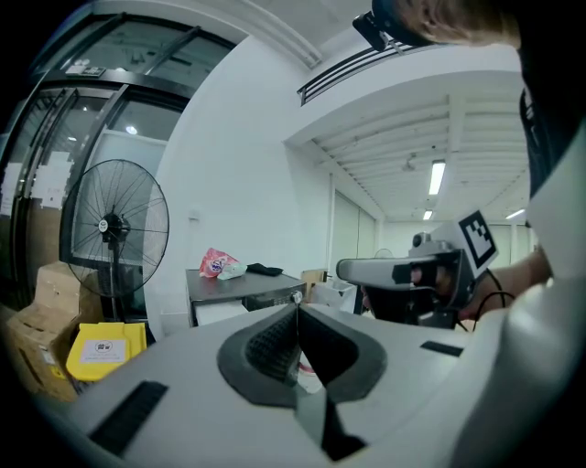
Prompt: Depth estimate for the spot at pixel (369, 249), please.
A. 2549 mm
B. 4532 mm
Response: B.

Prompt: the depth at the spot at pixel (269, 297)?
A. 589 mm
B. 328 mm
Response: A.

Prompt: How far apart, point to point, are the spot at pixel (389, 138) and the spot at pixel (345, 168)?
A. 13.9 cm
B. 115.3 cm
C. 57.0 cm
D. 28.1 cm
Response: B.

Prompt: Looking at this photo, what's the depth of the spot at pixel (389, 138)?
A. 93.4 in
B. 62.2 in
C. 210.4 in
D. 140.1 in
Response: B.

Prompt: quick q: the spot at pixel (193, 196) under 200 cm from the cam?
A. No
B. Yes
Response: B.

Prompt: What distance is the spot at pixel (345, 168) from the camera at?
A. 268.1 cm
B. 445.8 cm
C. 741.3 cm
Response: A.

